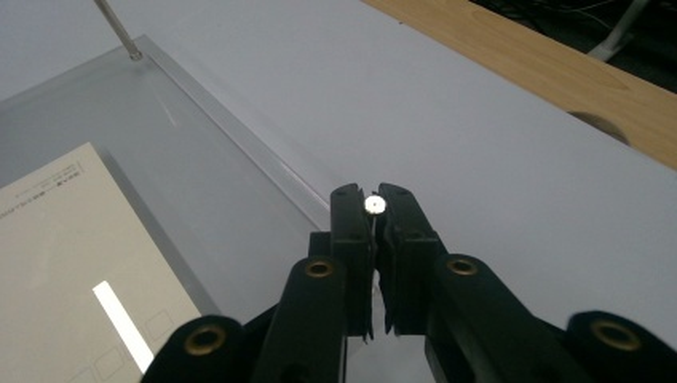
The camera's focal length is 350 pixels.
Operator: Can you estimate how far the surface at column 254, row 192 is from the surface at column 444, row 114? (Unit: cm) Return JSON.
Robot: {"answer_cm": 12.4}
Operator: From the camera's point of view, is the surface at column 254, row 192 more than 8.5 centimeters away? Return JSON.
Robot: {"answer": true}
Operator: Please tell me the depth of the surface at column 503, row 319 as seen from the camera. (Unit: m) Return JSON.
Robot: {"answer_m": 0.055}
